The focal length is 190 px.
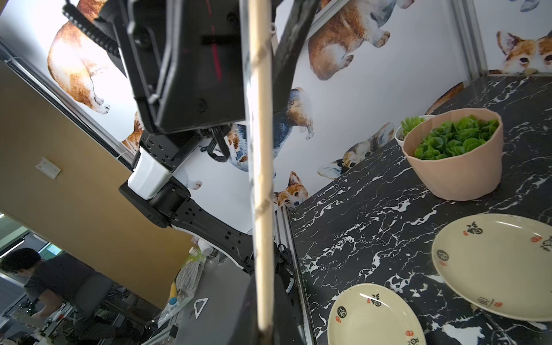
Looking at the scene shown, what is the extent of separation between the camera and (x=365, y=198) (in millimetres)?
535

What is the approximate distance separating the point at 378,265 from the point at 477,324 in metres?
0.146

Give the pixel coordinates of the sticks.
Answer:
(262, 179)

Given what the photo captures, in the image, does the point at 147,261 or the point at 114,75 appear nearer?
the point at 114,75

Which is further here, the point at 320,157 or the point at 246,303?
the point at 320,157

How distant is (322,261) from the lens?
1.595 feet

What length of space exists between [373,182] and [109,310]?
118.73 inches

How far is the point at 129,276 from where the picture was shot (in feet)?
3.485

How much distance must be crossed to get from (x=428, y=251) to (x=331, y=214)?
0.249 m

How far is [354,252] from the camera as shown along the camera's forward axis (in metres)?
0.446

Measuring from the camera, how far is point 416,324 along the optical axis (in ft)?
0.943

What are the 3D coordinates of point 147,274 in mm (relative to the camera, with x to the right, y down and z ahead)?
(-665, 513, 1065)

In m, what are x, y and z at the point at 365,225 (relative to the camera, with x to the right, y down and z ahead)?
(0.241, 0.116, 0.475)

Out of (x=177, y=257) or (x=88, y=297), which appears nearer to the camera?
(x=177, y=257)

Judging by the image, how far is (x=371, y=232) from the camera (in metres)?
0.452

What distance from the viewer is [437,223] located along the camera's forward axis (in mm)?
375

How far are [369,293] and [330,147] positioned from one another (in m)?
0.440

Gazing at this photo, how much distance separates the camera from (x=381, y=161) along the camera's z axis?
59.1cm
